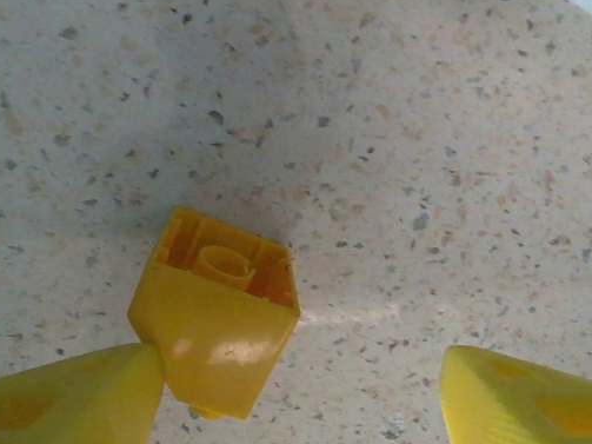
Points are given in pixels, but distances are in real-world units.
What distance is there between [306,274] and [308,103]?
0.151 feet

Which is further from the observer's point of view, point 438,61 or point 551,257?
point 551,257

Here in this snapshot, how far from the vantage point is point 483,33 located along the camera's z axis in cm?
10.9

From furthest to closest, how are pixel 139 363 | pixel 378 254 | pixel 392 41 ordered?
pixel 378 254
pixel 392 41
pixel 139 363

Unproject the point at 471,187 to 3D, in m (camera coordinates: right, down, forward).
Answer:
(0.047, -0.009, 0.123)

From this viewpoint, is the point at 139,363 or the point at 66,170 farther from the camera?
the point at 66,170

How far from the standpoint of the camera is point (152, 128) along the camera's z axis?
10.6 centimetres

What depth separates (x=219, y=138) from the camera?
4.28 inches

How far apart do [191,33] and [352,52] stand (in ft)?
0.122

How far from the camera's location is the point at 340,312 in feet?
0.432

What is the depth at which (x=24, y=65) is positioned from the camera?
0.318 feet

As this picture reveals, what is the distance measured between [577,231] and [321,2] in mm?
97

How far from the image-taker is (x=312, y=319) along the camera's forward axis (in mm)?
131

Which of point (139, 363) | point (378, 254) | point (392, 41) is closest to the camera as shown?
point (139, 363)

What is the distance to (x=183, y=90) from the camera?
104 mm

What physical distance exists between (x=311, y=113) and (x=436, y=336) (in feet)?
0.254

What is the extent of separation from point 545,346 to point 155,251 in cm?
12.4

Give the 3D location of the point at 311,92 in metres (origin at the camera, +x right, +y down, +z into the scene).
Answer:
(0.004, -0.031, 0.108)

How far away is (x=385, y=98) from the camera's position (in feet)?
0.364

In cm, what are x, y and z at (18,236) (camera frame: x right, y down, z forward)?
(-6.8, 0.3, 11.0)

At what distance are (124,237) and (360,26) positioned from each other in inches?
3.02

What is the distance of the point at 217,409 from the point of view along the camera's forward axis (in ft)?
0.341
